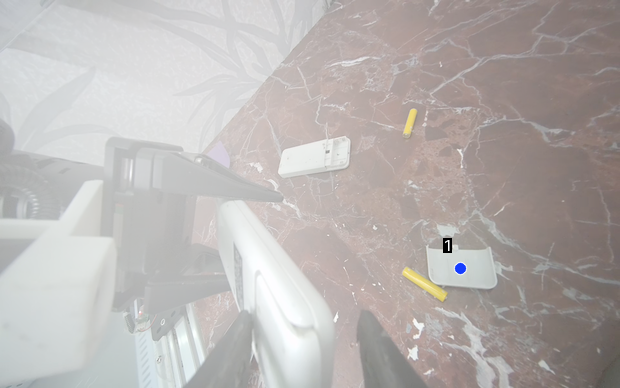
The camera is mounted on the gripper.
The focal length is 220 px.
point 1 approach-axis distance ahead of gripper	10.3 centimeters
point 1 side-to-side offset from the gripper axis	16.3 centimeters to the right
